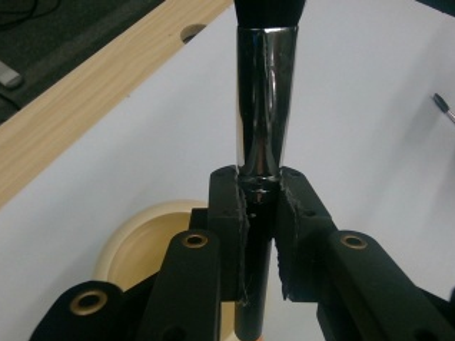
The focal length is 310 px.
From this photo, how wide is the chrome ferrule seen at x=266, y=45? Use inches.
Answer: Around 0.5 inches
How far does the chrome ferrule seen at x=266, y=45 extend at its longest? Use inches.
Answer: Around 1.9 inches
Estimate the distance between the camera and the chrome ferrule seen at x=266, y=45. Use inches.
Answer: Around 3.0 inches
